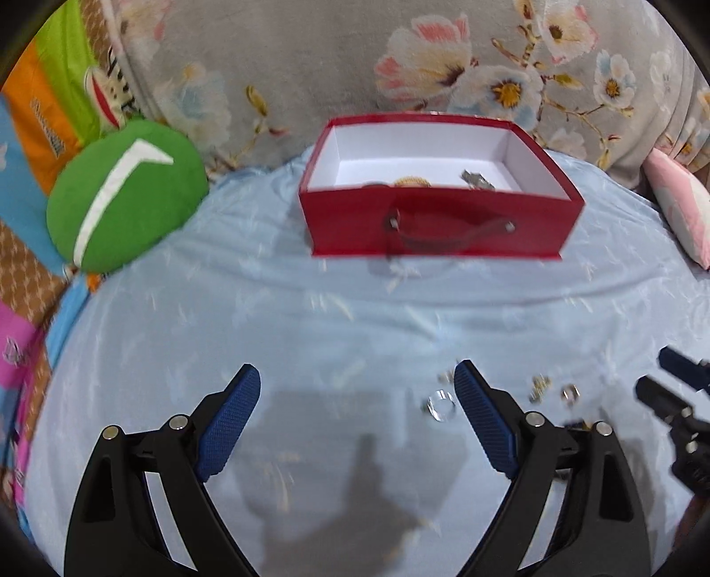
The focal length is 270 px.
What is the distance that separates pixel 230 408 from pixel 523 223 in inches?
12.18

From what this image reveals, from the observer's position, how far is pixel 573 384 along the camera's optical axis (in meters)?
0.173

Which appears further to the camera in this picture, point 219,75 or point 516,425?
point 219,75

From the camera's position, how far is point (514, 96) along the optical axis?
36.7 centimetres

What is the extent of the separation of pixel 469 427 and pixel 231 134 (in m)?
0.587

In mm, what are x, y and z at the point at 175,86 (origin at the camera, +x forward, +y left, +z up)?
(328, 343, 384)

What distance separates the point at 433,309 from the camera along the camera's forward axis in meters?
0.234

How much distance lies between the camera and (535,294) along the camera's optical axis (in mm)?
249

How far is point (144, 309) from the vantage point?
287 mm

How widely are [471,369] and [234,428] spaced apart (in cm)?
9.4

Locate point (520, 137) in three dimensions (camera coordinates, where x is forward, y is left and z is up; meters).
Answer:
(0.343, -0.276, 0.249)

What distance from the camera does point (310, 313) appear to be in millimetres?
252

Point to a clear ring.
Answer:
(440, 405)

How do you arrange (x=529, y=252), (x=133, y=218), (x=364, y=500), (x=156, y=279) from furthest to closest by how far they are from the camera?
1. (x=133, y=218)
2. (x=156, y=279)
3. (x=529, y=252)
4. (x=364, y=500)

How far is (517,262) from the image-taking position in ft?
0.942

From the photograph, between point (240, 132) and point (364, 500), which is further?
point (240, 132)

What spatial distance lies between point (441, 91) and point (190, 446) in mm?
565

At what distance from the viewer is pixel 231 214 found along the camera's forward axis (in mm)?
398
